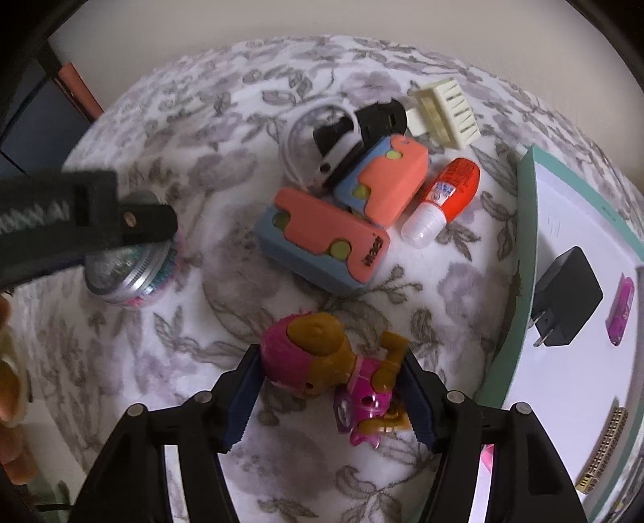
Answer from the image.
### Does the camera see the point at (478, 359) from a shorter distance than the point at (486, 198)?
Yes

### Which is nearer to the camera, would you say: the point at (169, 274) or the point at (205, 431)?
The point at (205, 431)

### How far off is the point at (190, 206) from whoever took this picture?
About 16.5 cm

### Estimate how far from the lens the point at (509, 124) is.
About 16.0 cm

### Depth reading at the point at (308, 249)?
About 12.3 cm

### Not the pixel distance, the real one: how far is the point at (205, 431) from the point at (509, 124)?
About 32.1 cm

